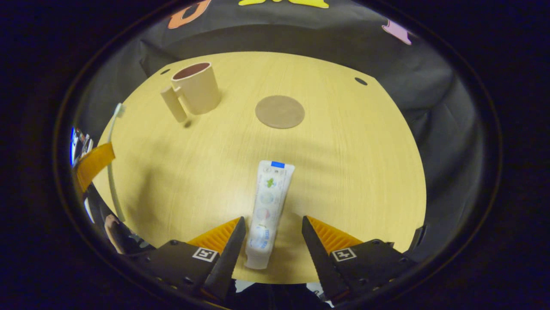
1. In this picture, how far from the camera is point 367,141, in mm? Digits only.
233
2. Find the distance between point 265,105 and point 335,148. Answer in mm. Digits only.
160
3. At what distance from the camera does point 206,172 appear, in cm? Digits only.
18.3
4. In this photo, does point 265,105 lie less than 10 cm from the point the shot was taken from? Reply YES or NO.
NO.
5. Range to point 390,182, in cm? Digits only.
19.7
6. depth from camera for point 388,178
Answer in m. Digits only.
0.201
